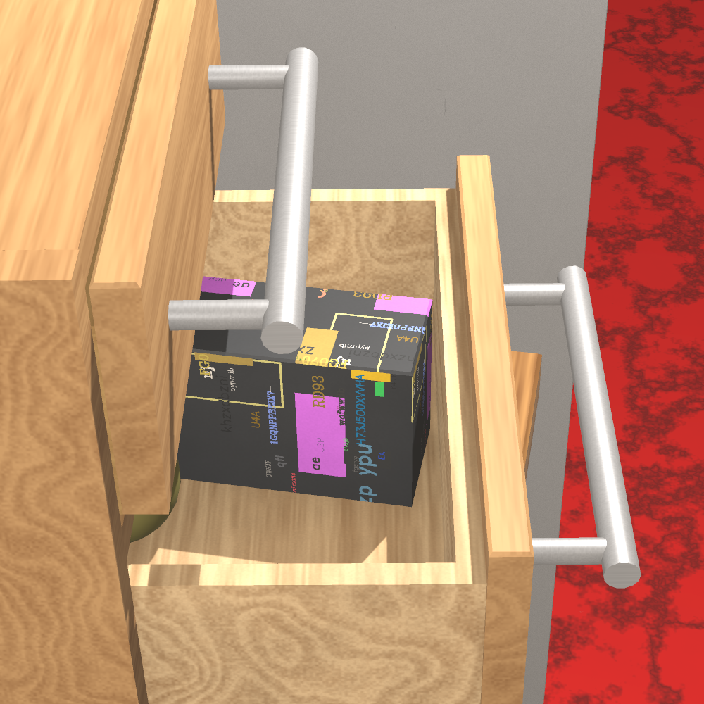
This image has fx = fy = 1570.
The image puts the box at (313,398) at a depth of 51.3 cm.
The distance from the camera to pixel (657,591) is 159.9 cm.
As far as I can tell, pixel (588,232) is 210.4 cm from the camera.
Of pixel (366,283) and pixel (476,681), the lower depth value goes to pixel (476,681).
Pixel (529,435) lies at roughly 72.5 cm from the camera.
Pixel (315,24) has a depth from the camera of 99.0 cm.
